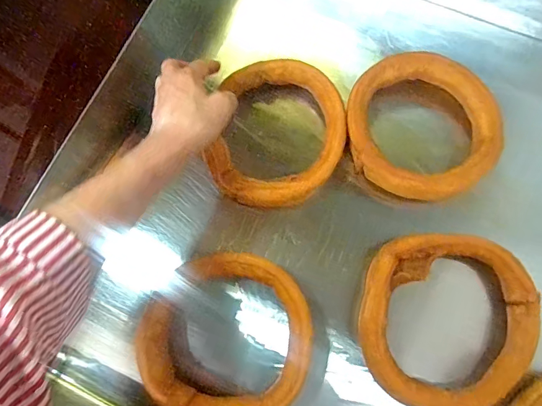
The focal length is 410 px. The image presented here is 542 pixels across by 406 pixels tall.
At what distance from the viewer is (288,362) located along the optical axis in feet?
1.342

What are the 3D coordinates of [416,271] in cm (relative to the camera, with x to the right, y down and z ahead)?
(15.3, 7.2, 43.5)

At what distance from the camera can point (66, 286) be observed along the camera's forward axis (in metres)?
0.276

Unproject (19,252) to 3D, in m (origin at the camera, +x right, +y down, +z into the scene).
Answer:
(-0.157, 0.031, 0.258)

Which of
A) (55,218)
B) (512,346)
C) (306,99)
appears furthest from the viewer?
(306,99)

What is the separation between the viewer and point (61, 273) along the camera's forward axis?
0.887 ft

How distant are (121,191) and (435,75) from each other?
37.5 centimetres

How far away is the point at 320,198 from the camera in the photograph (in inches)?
19.73

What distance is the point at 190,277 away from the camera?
0.441 meters

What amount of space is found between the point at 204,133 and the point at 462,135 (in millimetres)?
334

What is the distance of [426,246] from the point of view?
438 mm

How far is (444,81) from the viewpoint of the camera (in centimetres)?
48.1

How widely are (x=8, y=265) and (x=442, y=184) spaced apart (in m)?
0.415

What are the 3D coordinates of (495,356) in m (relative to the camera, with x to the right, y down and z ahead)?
(0.229, 0.157, 0.422)

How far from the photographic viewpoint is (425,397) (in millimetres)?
391

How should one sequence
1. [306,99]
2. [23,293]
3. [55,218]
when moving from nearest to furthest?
1. [23,293]
2. [55,218]
3. [306,99]

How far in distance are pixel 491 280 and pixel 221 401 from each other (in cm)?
31.0

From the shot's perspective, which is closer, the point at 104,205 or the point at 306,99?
the point at 104,205

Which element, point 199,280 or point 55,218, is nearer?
point 55,218

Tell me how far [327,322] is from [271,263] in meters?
0.090

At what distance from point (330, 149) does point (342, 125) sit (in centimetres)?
3.1

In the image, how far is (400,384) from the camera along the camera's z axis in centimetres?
39.9

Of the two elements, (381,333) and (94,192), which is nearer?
(94,192)
